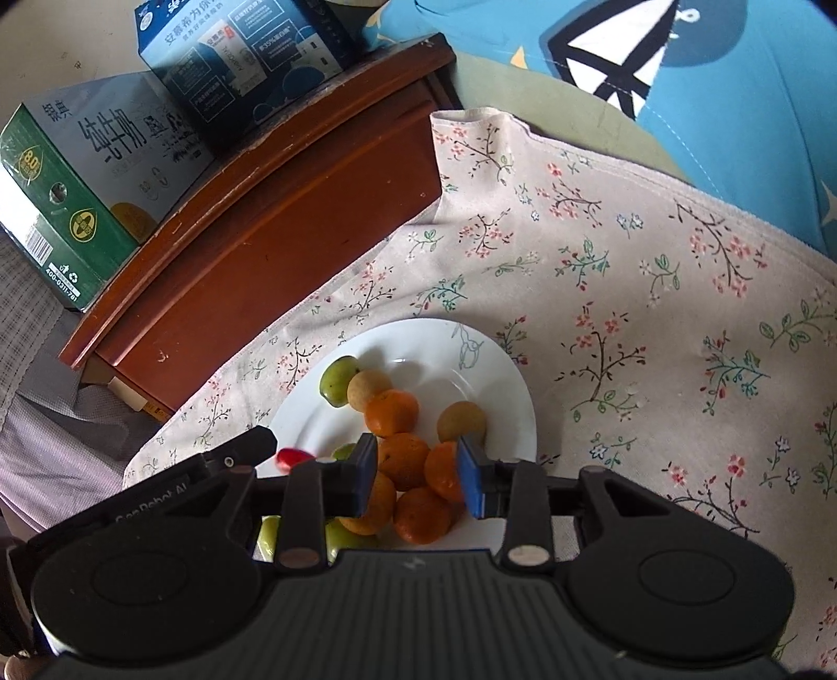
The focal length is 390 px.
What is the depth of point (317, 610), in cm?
4.5
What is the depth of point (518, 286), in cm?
26.8
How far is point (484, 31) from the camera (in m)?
0.19
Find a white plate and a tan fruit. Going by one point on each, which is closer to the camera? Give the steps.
White plate: pixel (501, 366), depth ≈ 22.4 cm
Tan fruit: pixel (461, 421), depth ≈ 20.3 cm
Comparison: 20.3 < 22.4
Answer: tan fruit
